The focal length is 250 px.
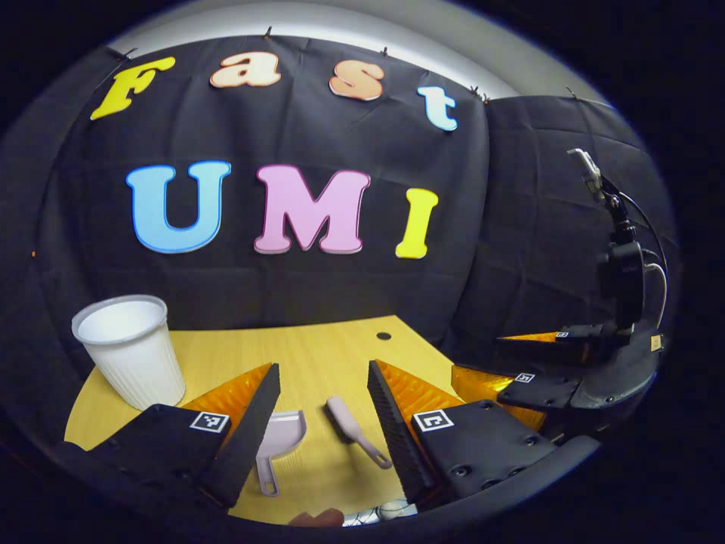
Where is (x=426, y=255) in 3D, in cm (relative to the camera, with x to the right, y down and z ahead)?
(21.9, -6.2, 80.1)

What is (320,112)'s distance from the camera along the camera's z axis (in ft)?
1.605

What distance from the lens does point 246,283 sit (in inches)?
23.01

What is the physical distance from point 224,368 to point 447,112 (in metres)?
1.086

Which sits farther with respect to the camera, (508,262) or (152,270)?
(508,262)

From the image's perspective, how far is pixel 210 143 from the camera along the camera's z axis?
1.354 ft

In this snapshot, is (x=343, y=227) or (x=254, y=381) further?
(x=343, y=227)

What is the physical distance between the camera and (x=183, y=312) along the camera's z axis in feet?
1.733

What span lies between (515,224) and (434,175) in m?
0.355

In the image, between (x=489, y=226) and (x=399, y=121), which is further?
(x=489, y=226)

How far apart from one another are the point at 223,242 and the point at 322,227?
0.852 feet

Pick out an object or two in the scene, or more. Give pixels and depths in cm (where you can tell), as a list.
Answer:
- small pale lilac dustpan (278,442)
- yellow wooden desktop (321,351): 61.4 cm
- matching small broom (353,436)
- white ribbed bin (131,362)

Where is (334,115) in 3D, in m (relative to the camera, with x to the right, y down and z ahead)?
(-0.050, -0.463, 0.507)

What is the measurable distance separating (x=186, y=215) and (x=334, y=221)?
38.4 cm

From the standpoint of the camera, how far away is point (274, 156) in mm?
494

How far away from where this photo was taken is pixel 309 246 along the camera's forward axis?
2.046 ft

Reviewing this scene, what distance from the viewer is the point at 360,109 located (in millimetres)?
524

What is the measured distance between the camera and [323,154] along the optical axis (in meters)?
0.540
